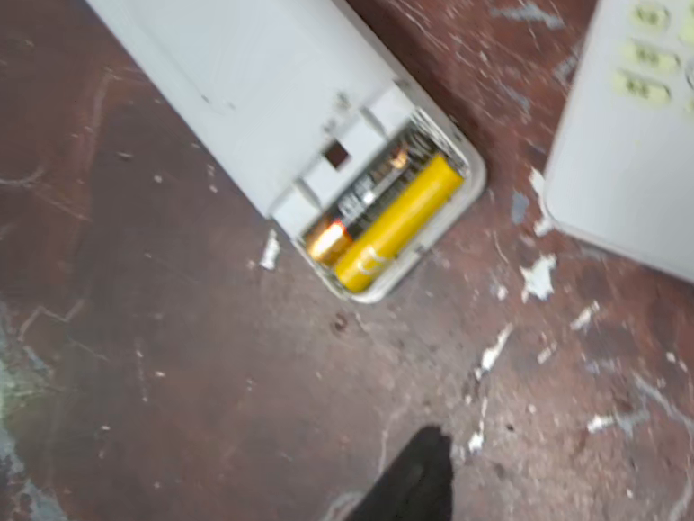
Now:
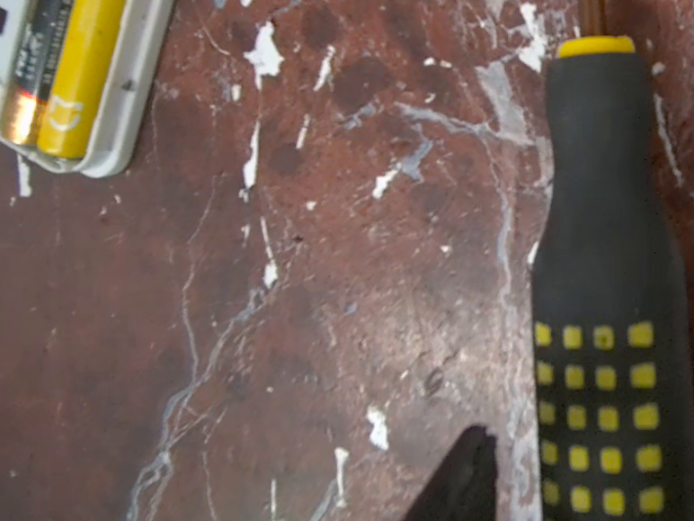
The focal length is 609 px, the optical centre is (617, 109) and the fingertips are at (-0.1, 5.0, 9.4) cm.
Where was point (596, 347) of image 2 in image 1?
out of view
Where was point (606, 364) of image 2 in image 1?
out of view
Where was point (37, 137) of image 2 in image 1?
[333, 261]
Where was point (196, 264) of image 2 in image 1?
[410, 403]
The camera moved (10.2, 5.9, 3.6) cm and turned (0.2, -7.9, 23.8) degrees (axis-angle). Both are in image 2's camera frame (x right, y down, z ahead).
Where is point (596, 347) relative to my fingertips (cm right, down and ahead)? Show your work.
In image 1: out of view, so can't triangulate
Depth ≈ 9.2 cm
Right of the camera ≈ -0.3 cm
Down from the camera ≈ 3.4 cm
Offset = (right, down, depth) - fingertips = (-0.3, 3.4, 9.2) - (-0.1, 5.0, 9.4) = (-0.2, -1.6, -0.2) cm
Between the fingers? maybe
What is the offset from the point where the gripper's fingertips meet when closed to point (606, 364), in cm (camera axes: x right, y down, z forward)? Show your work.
In image 1: out of view, so can't triangulate
Depth ≈ 9.2 cm
Right of the camera ≈ -0.2 cm
Down from the camera ≈ 3.6 cm
Offset = (right, down, depth) - fingertips = (-0.2, 3.6, 9.2) - (-0.1, 5.0, 9.4) = (-0.1, -1.4, -0.2) cm
Between the fingers? maybe
